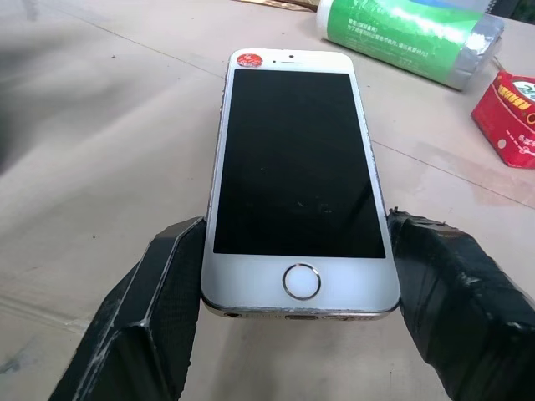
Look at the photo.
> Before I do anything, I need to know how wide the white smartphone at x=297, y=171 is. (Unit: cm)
5.5
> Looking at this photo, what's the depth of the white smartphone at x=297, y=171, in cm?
11.2
